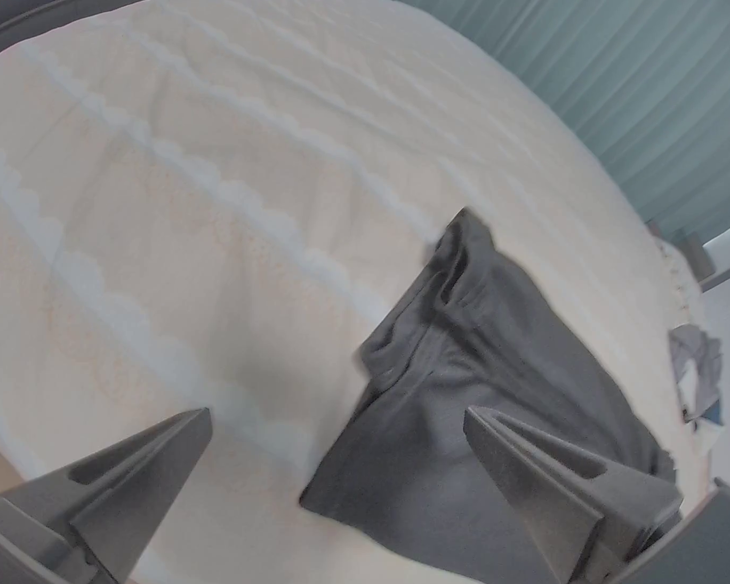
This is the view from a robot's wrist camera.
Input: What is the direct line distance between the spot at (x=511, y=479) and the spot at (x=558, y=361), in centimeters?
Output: 17.0
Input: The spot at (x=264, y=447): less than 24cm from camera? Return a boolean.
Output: True
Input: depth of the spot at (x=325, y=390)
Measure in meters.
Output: 0.118
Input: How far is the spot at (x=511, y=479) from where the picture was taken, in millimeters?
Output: 68
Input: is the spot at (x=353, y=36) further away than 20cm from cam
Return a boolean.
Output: True
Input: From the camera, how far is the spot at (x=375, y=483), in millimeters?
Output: 112
